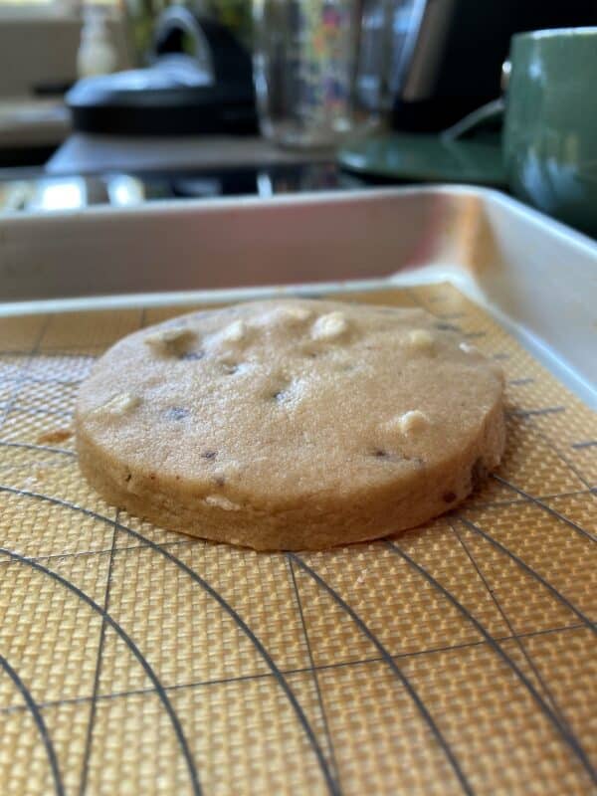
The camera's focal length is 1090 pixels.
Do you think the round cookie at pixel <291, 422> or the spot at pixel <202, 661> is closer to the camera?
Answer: The spot at pixel <202, 661> is closer.
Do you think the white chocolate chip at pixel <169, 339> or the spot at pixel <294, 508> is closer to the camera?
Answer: The spot at pixel <294, 508> is closer.
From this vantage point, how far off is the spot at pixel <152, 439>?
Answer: It's 0.187 meters away.
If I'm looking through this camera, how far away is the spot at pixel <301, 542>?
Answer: Looks like 0.178 meters.
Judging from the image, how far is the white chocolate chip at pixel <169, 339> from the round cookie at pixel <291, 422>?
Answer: approx 0.039 meters
